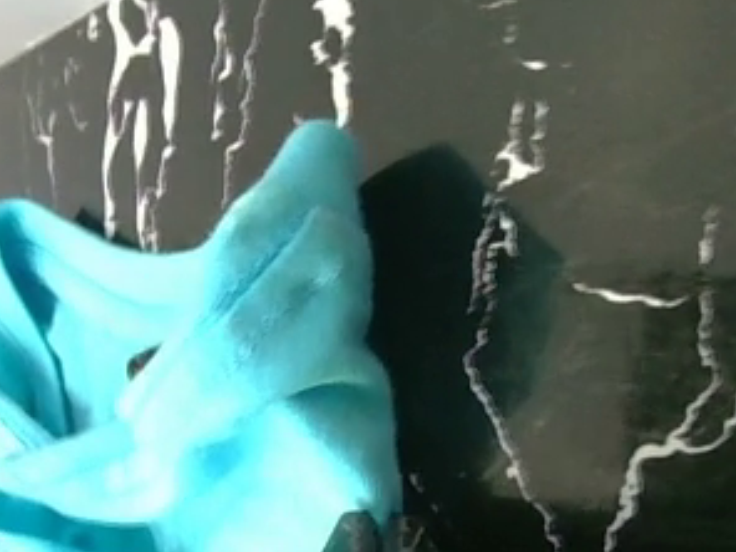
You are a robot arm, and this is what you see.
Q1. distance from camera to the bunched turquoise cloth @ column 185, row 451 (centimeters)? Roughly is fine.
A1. Close to 16 cm.

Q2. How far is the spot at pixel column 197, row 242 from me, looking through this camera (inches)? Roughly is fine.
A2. Around 8 in.

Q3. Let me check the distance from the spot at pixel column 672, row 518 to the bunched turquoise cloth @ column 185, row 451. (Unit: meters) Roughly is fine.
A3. roughly 0.08 m

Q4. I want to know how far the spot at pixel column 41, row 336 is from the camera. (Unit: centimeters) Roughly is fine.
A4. Its depth is about 26 cm.

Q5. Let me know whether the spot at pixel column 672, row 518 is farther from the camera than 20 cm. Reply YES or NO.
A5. NO

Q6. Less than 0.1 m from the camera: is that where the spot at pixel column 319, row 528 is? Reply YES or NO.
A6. NO

